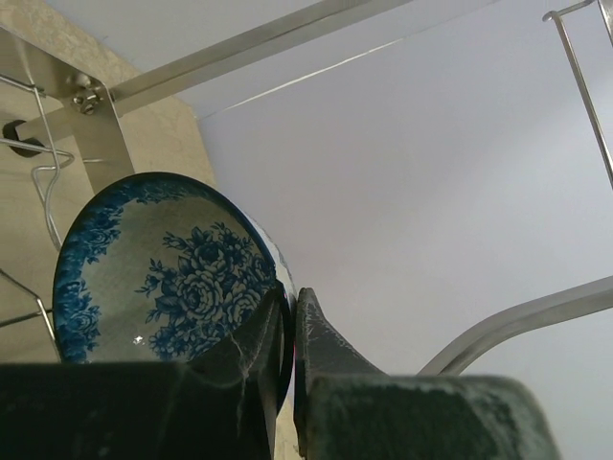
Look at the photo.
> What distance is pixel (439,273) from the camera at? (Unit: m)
It's 0.611 m away.
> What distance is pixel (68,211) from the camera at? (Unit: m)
It's 0.264 m away.
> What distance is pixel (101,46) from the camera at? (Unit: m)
It's 0.386 m away.
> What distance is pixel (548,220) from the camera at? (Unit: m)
It's 0.592 m away.
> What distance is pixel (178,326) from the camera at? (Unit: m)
It's 0.172 m away.
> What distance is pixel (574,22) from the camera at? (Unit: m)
It's 0.576 m away.
